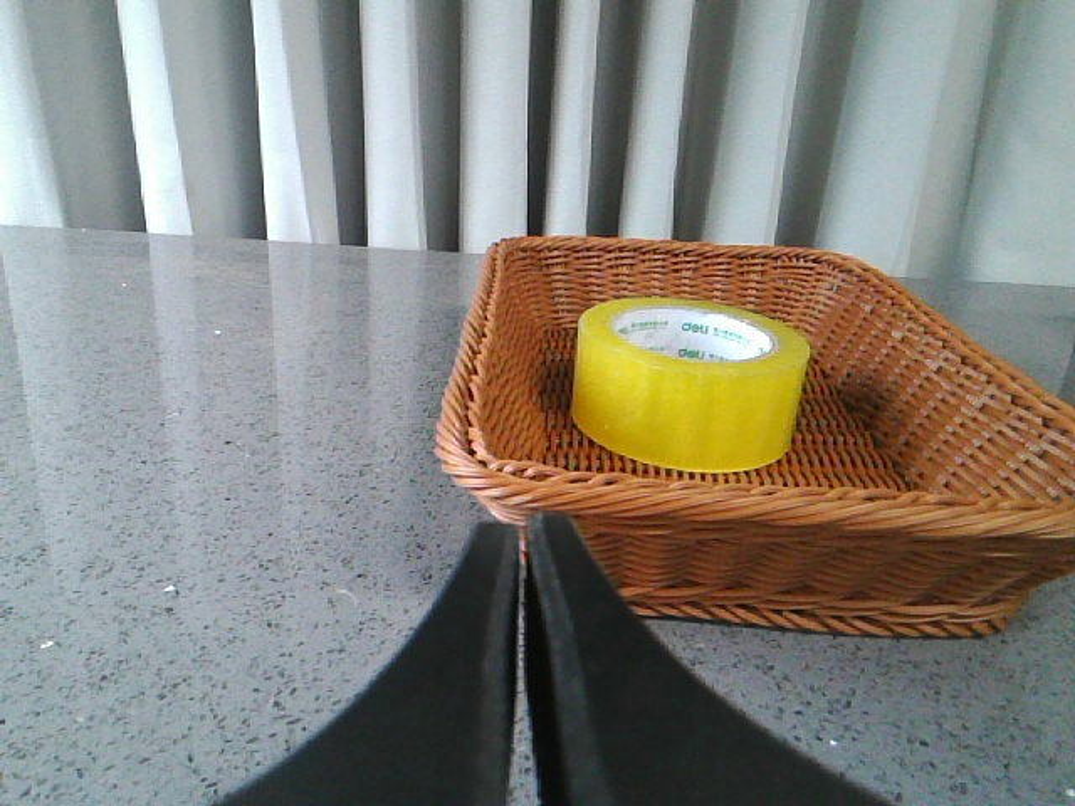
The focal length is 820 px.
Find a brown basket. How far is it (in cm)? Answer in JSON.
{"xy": [916, 511], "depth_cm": 24.7}
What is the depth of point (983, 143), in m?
0.741
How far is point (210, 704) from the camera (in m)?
0.249
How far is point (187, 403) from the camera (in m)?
0.442
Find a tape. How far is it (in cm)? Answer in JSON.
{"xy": [689, 385], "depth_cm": 35.5}
